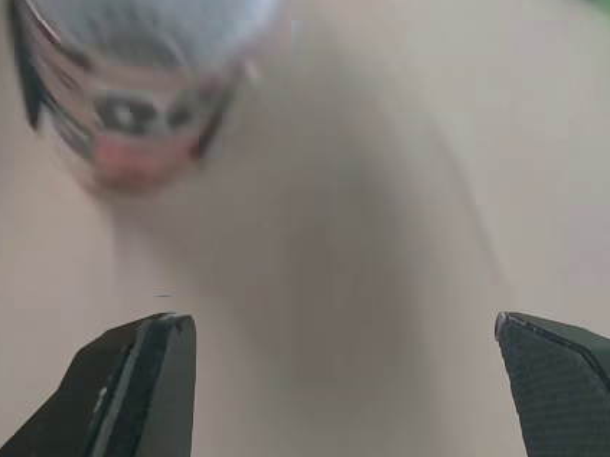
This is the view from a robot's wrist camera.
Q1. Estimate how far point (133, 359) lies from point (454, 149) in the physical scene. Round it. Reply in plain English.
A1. Taking depth into account, point (454, 149) and point (133, 359) are 28 cm apart.

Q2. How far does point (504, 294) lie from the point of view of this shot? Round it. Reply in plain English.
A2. Relative to the camera, point (504, 294) sits at a depth of 27 cm.

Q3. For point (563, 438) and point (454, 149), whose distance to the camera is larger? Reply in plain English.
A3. In this photo, of point (563, 438) and point (454, 149), the more distant one is point (454, 149).

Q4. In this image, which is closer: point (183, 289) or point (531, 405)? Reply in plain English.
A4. Between point (183, 289) and point (531, 405), the lens is nearest to point (531, 405).

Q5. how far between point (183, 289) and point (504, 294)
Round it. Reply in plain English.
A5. From point (183, 289) to point (504, 294) it is 15 cm.

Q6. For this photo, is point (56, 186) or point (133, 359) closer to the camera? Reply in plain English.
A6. Out of point (56, 186) and point (133, 359), closest to the camera is point (133, 359).

